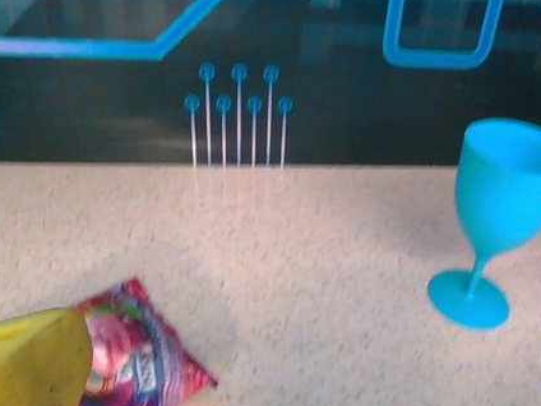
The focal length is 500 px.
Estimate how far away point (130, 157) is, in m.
0.619
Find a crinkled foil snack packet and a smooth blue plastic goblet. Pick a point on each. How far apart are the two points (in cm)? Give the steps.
Crinkled foil snack packet: at (126, 381), depth ≈ 33.7 cm
Smooth blue plastic goblet: at (503, 215), depth ≈ 36.9 cm
Offset in the image plane ≈ 29.1 cm
Depth offset = 36.9 - 33.7 = 3.2 cm
Straight-line distance = sqrt(offset in the image plane^2 + depth offset^2) = sqrt(29.1^2 + 3.2^2) = 29.3 cm
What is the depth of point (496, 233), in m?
0.382
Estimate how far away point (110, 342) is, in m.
0.353
